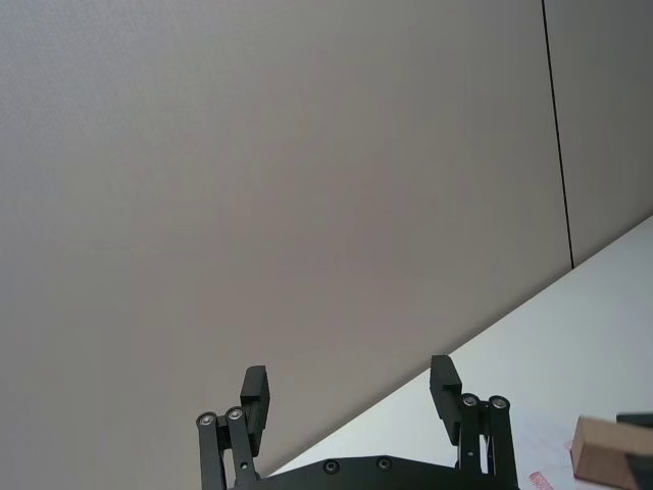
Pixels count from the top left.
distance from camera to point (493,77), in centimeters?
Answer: 43.5 cm
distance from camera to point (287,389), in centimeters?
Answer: 38.0 cm
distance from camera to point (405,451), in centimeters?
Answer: 34.7 cm
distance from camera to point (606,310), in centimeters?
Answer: 44.5 cm
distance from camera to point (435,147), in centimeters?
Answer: 41.5 cm
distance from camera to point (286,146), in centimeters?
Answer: 34.4 cm
